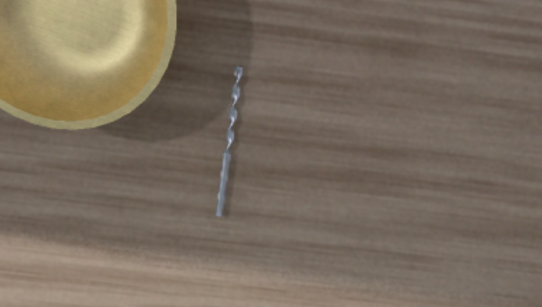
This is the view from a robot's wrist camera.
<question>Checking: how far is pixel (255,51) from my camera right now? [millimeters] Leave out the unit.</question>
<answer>238</answer>
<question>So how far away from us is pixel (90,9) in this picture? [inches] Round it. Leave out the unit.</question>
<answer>9</answer>
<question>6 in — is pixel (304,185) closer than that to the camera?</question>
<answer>no</answer>
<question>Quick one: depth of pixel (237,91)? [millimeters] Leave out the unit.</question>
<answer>240</answer>
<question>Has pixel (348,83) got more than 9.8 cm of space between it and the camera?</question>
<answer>yes</answer>
